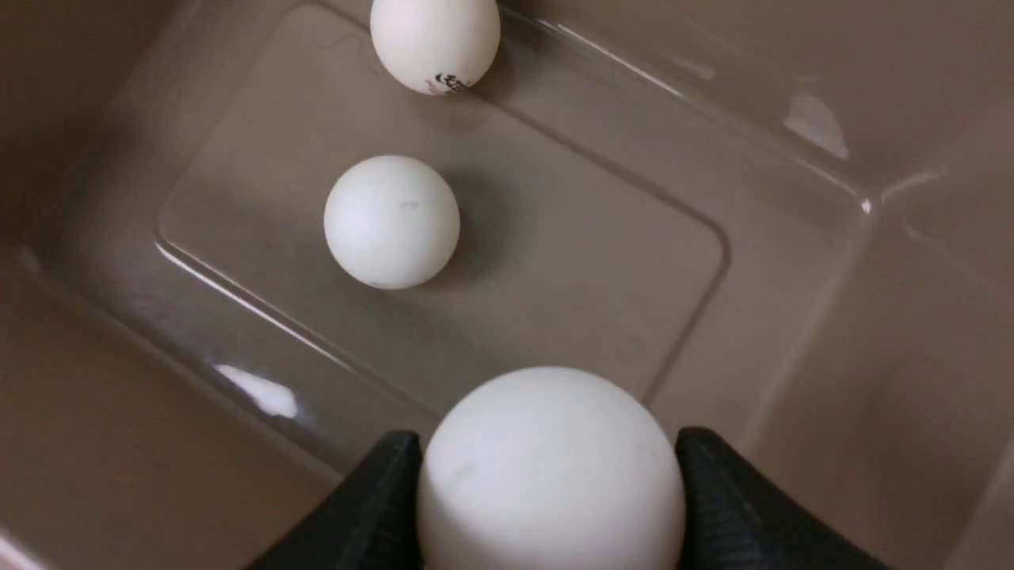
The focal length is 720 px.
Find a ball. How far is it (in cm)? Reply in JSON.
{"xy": [550, 481], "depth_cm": 9.4}
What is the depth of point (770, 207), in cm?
22.6
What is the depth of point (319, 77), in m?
0.241
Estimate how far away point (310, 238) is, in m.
0.234
